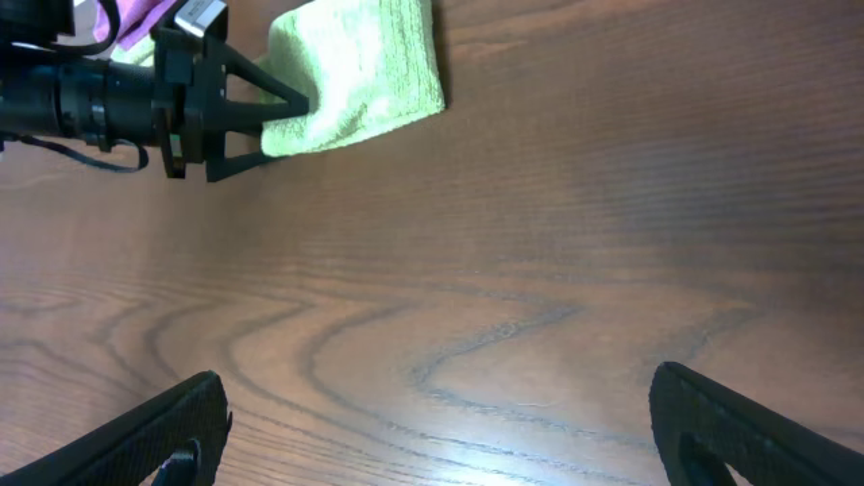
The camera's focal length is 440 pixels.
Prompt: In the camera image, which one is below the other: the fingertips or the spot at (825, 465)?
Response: In the camera image, the spot at (825, 465) is below the fingertips.

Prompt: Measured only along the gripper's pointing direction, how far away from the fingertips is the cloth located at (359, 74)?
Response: Along the gripper's pointing direction, the cloth located at (359, 74) lies ahead of the fingertips by 27cm.

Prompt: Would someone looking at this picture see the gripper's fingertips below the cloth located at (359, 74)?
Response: Yes.

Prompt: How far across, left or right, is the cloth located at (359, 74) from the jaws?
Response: The sideways correction needed to align the end effector with the cloth located at (359, 74) is 5cm to the left.

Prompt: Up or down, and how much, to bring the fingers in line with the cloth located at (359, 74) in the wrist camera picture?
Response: In the gripper frame, the vertical correction needed to align with the cloth located at (359, 74) is 5cm up.

